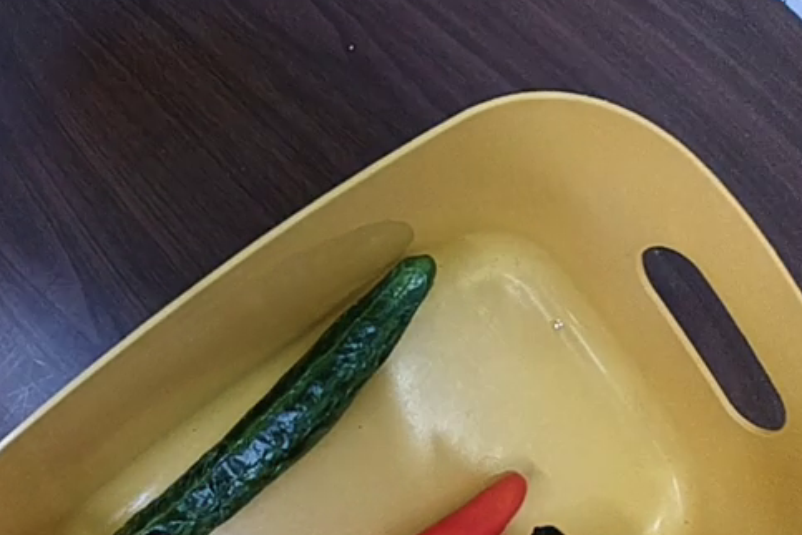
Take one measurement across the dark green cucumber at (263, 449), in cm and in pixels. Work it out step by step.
Physical size: about 2.6 cm
Edge pixels: (238, 423), (284, 471)
Size in the image = sqrt((284 - 238)^2 + (471 - 423)^2) = 66 px
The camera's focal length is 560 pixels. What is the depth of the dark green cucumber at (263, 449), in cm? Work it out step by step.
Depth = focal length * physical size / size in the image = 560 * 2.6 / 66 = 22.1 cm
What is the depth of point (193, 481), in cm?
21.2
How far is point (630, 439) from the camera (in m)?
0.219
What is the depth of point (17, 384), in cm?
25.5
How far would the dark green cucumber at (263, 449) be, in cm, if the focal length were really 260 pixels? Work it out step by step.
Depth = focal length * physical size / size in the image = 260 * 2.6 / 66 = 10.2 cm
